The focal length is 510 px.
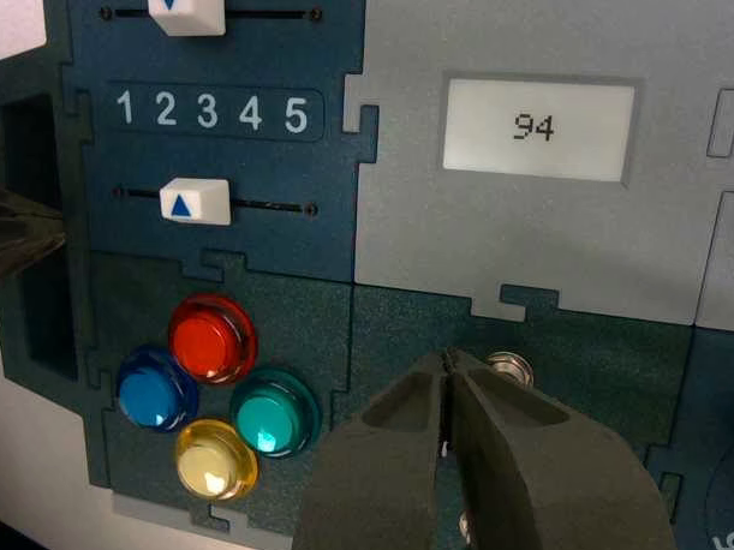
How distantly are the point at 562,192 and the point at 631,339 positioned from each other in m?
0.044

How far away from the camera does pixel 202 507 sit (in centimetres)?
19.3

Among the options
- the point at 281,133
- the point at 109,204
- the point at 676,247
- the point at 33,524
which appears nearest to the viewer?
the point at 676,247

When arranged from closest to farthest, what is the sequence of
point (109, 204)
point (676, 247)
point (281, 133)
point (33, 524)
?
point (676, 247), point (281, 133), point (109, 204), point (33, 524)

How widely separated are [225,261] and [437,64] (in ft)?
0.290

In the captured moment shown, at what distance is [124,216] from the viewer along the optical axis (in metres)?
0.176

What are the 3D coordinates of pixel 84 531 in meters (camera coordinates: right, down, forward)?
(-0.180, 0.165, 0.341)

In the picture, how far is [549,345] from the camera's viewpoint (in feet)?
0.462

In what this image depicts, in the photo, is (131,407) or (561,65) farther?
(131,407)

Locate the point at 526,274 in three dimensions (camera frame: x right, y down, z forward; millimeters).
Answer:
(45, 0, 139)

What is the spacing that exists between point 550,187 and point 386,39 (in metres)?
0.060

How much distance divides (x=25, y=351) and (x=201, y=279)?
3.35 inches

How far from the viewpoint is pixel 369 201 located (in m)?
0.148

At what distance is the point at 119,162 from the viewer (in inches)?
6.76

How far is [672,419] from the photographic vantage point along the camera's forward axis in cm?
13.4

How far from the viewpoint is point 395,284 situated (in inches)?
5.96

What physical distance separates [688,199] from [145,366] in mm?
174

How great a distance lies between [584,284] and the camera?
13.4cm

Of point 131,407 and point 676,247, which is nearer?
point 676,247

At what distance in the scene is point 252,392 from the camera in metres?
0.169

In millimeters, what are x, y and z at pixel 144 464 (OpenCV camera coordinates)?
(-82, 71, 197)

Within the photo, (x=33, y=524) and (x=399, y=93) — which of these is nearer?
(x=399, y=93)
